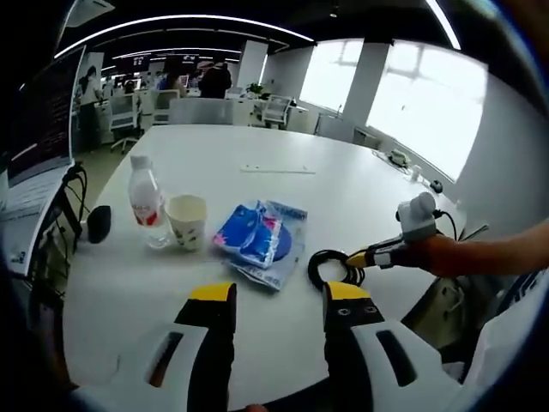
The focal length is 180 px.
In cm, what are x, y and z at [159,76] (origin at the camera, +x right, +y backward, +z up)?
(-220.1, -213.8, 233.7)

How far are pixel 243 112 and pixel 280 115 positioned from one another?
73.4 centimetres

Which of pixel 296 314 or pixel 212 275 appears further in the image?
pixel 212 275

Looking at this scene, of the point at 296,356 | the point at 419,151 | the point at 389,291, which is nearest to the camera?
the point at 296,356

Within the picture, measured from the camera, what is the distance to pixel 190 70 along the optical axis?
2.242m

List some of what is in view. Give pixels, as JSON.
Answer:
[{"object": "water bottle", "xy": [146, 200]}]

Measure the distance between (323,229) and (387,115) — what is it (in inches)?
109.12

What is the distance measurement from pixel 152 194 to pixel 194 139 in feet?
2.018

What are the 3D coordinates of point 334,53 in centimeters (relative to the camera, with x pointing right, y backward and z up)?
(122.9, -286.8, 337.2)

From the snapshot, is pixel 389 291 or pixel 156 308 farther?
pixel 389 291

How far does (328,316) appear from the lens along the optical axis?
0.243 feet

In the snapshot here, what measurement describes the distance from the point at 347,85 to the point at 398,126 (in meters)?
1.442

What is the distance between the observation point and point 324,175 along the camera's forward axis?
0.691m

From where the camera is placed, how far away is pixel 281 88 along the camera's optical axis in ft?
15.448

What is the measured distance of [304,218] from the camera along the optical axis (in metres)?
0.404

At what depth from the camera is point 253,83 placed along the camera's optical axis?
3107 millimetres

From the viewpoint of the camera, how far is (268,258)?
0.302 metres

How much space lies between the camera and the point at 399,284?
32.0cm
